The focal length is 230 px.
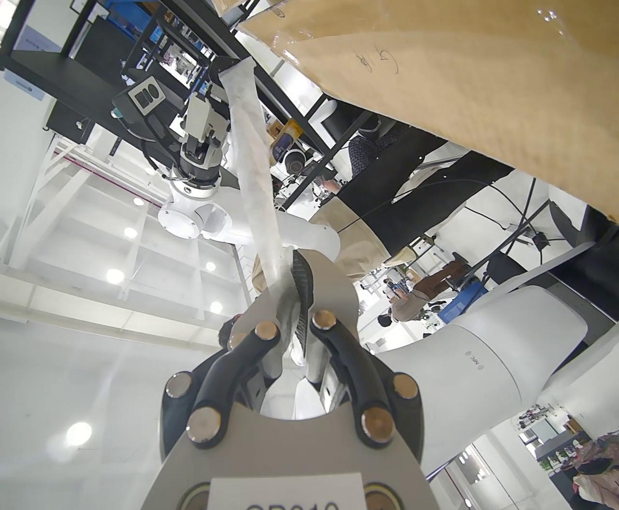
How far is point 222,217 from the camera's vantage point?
430mm

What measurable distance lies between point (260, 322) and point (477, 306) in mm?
626

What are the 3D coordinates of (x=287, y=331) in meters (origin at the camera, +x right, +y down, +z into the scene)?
(-0.007, 0.033, 0.102)

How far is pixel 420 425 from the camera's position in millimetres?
61

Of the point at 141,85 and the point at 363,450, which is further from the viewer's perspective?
the point at 141,85

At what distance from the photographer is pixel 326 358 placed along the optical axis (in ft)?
0.26

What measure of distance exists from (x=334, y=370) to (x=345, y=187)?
97.0 centimetres

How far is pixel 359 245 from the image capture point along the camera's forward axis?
37.82 inches

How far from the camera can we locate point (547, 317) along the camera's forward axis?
1.466ft

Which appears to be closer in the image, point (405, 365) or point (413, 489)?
point (413, 489)

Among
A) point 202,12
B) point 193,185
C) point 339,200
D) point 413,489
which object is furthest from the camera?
point 339,200

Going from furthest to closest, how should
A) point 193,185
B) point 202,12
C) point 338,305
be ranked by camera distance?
point 202,12 → point 193,185 → point 338,305

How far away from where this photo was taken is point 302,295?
10.6 centimetres

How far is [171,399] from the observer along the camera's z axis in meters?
0.07

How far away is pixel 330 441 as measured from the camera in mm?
56

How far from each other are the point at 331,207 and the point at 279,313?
90.4 centimetres

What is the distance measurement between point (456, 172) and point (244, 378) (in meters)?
1.09

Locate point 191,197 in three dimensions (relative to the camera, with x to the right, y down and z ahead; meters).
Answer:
(-0.178, -0.095, 0.373)

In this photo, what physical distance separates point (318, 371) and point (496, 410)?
54.8 centimetres

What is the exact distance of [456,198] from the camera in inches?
35.32

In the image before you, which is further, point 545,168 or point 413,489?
point 545,168

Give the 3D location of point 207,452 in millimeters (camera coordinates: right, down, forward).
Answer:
(-22, 45, 53)

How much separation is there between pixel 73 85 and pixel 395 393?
878mm
